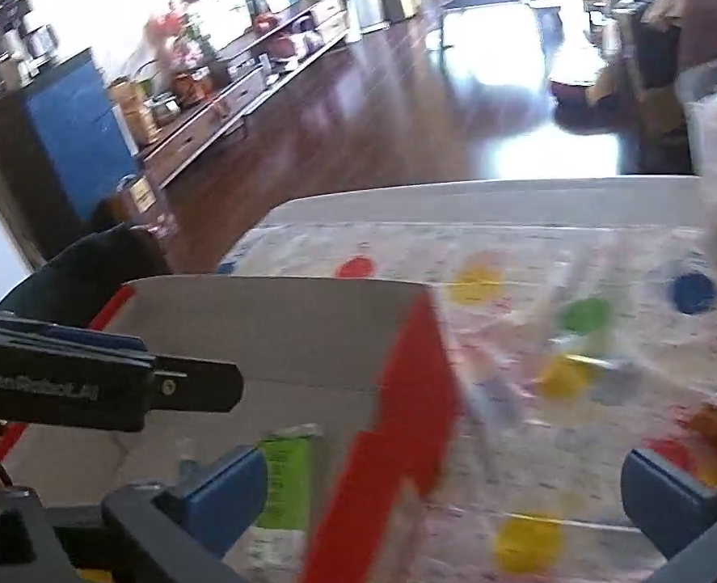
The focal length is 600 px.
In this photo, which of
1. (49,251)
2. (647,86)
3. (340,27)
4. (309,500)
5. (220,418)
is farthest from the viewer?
(340,27)

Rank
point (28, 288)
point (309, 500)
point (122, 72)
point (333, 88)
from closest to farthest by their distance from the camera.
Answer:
point (309, 500) → point (28, 288) → point (122, 72) → point (333, 88)

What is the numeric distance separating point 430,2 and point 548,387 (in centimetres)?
332.9

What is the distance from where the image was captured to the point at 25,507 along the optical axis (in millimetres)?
78

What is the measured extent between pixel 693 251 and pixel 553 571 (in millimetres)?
327

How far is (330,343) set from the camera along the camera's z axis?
0.45 meters

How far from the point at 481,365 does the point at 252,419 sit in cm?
18.8

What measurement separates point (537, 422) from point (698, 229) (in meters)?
0.27

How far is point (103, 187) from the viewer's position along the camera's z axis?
2.29m

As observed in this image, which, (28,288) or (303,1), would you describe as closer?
(28,288)

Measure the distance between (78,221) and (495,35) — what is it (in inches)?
108.75

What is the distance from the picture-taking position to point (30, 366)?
136 mm

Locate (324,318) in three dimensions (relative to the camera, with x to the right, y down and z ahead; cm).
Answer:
(-2.4, 1.9, 43.2)

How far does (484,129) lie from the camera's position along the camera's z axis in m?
2.63

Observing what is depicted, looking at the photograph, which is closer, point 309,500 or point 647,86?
point 309,500

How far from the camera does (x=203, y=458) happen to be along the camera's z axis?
461 millimetres

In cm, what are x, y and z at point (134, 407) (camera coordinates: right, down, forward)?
(-6.4, 3.2, 16.0)

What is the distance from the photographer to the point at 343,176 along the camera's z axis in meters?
2.64

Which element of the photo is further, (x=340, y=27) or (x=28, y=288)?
(x=340, y=27)

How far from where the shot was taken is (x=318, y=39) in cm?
390.9

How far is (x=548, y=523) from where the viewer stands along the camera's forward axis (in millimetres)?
334

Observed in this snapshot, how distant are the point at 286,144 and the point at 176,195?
639 millimetres

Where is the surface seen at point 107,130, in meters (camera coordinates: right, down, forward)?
(-1.057, -0.662, 2.294)
